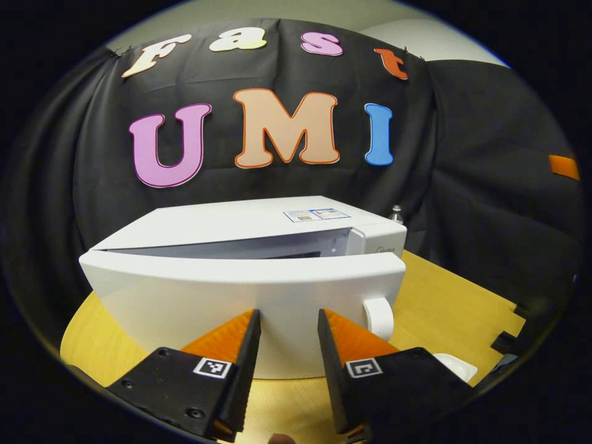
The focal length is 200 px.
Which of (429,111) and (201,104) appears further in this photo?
(429,111)

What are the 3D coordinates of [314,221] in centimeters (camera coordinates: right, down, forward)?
(2.3, -0.1, 23.9)

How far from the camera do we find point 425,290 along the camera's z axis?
15.84 inches

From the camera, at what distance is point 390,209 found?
28.93 inches

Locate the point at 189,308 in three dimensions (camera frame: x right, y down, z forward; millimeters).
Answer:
(-78, 72, 117)

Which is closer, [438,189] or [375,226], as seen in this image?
[375,226]

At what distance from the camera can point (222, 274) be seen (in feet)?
0.391

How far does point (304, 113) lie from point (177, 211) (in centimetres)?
49.8

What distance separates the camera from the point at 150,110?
0.400m

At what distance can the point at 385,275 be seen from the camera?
12.9 centimetres

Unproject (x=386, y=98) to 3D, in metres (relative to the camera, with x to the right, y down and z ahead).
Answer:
(0.381, -0.584, 0.599)

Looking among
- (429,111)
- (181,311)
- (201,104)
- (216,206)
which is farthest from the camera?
(429,111)

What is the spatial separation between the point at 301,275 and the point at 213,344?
7.3 cm

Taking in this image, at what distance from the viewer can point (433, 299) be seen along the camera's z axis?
0.361 metres

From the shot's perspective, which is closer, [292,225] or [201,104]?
[292,225]

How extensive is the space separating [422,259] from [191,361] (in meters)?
0.703

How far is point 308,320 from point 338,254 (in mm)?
111

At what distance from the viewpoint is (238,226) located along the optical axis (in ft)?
0.709

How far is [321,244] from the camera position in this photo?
212mm

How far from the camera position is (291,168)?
1.924 feet

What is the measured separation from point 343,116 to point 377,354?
2.359ft

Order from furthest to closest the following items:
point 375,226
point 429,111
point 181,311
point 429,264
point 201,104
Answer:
point 429,111
point 429,264
point 201,104
point 375,226
point 181,311

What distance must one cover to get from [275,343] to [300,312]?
0.145ft
